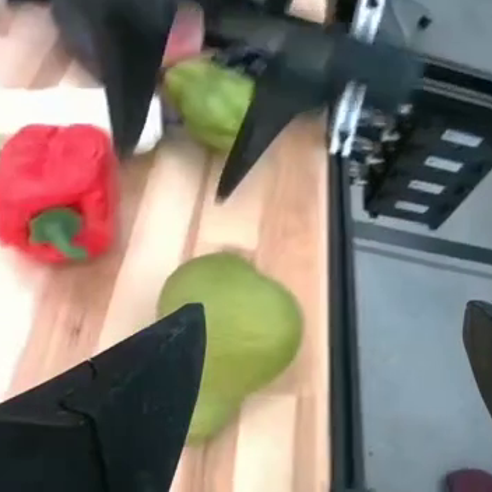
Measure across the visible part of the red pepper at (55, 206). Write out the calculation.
Physical span ≈ 8.0 cm
Endpoints: (55, 126), (55, 262)
Apparent span = 262 − 126 = 136 px
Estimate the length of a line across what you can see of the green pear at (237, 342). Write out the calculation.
Physical span ≈ 7.6 cm
Endpoints: (214, 254), (250, 392)
Apparent span = √((250 − 214)² + (392 − 254)²) = 143 px
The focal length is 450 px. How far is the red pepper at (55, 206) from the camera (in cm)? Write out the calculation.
Depth = focal length × physical span ÷ apparent span = 450 × 8.0 ÷ 136 = 26.5 cm
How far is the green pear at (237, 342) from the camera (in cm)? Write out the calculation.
Depth = focal length × physical span ÷ apparent span = 450 × 7.6 ÷ 143 = 23.9 cm
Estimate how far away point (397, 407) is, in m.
1.22
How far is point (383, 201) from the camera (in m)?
0.61
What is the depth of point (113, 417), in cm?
6.4
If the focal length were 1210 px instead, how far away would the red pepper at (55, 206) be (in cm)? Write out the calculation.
Depth = focal length × physical span ÷ apparent span = 1210 × 8.0 ÷ 136 = 71.2 cm
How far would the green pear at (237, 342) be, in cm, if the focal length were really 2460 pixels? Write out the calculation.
Depth = focal length × physical span ÷ apparent span = 2460 × 7.6 ÷ 143 = 130.7 cm
